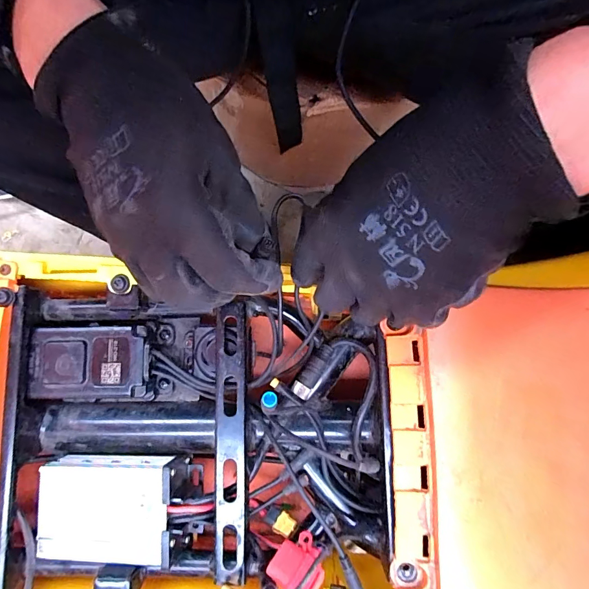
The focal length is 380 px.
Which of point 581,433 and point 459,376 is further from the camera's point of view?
point 459,376

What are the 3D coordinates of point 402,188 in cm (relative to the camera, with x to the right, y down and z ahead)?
(4.4, -4.4, 16.1)

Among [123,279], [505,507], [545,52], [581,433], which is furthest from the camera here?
[123,279]

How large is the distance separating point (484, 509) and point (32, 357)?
33.2cm

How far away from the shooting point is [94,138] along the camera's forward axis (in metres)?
0.172

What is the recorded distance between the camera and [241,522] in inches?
10.59

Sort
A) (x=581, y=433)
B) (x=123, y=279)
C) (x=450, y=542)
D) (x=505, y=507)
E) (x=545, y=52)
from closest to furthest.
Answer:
(x=545, y=52) < (x=581, y=433) < (x=505, y=507) < (x=450, y=542) < (x=123, y=279)

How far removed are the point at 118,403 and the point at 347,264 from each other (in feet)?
0.787

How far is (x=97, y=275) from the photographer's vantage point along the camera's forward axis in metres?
0.285

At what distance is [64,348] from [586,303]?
13.46 inches

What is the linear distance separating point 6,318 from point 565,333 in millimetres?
369

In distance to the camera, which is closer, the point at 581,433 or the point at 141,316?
the point at 581,433

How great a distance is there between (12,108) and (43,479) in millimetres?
282

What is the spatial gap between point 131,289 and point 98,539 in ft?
0.673

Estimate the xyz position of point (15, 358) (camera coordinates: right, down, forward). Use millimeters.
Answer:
(-214, 49, 280)

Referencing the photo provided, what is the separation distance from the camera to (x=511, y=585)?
0.709 feet

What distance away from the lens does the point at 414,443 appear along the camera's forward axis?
25.9cm

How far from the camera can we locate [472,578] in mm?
232

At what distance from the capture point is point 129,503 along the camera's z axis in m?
0.309

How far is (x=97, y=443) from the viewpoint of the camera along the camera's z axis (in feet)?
0.980

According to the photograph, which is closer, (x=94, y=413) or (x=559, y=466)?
(x=559, y=466)

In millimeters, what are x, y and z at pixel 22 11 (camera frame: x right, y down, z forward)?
(-119, -124, 162)

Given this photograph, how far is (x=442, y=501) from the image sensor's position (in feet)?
0.804
